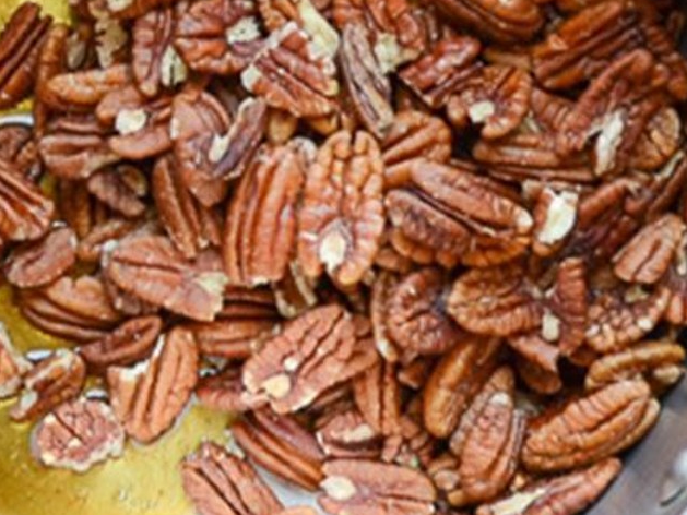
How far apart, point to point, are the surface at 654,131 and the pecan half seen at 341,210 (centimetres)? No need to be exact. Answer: 6cm
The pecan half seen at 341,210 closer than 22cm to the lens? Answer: no
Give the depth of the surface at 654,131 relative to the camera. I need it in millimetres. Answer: 501mm
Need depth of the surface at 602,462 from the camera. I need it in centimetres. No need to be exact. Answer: 50cm
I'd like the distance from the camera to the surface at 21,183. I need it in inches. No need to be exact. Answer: 20in
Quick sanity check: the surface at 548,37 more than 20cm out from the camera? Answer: yes
